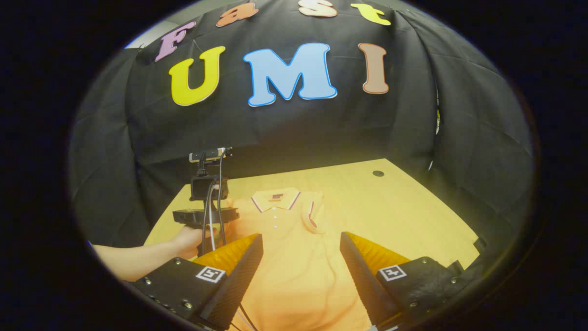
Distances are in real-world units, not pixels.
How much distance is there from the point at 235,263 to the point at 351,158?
738mm

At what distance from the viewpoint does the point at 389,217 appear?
0.39 meters

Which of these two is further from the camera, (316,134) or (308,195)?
(316,134)

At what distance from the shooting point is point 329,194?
549mm

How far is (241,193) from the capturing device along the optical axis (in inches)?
24.22

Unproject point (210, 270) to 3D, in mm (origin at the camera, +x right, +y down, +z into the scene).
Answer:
(-53, 72, 64)

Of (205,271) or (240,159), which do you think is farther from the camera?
(240,159)

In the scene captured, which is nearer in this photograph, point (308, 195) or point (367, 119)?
point (308, 195)

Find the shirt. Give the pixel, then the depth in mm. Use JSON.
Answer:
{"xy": [296, 265], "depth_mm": 299}

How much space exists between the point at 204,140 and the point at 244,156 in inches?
8.23

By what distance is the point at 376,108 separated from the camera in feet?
1.96

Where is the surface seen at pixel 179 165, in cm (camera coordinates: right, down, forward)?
(-60.8, -0.7, 65.5)

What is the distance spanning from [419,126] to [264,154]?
80.4 cm

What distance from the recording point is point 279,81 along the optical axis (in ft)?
1.72

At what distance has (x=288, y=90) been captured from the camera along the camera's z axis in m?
0.55

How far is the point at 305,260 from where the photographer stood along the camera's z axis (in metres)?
0.31

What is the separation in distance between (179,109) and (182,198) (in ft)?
1.56

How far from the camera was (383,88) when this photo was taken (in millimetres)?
537
